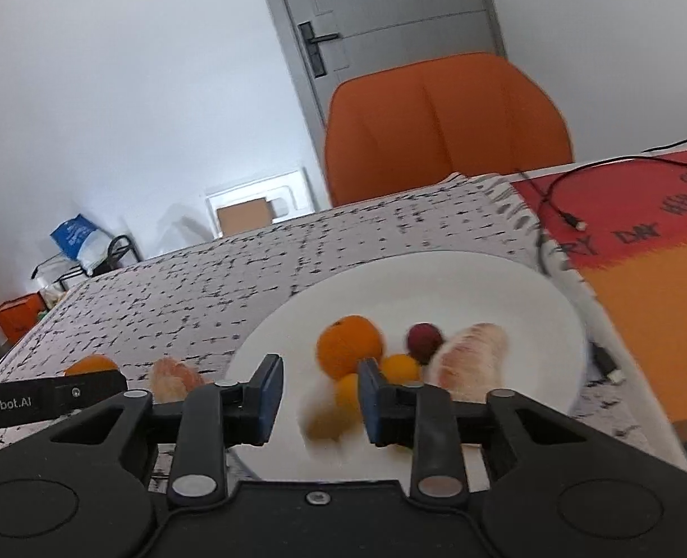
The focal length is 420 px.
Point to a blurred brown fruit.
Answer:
(329, 420)

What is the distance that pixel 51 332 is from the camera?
47.1 cm

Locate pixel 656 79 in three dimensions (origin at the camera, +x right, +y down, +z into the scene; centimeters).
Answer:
(69.3, -42.3, 64.4)

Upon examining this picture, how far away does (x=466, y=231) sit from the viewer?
15.71 inches

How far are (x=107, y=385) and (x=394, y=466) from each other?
146 mm

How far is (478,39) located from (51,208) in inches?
88.52

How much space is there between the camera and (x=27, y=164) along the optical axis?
1700 millimetres

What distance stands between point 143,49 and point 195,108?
37.7cm

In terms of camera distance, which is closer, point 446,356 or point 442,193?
point 446,356

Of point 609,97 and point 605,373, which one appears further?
point 609,97

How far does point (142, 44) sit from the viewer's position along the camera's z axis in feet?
4.80

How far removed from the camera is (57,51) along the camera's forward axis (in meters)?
1.43

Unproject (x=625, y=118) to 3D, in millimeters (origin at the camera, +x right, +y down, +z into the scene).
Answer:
(726, -398, 831)

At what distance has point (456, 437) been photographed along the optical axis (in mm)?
73

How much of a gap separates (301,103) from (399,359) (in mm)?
1579

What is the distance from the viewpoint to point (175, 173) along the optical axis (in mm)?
1765

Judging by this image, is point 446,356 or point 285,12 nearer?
point 446,356

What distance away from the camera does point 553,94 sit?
1.20m
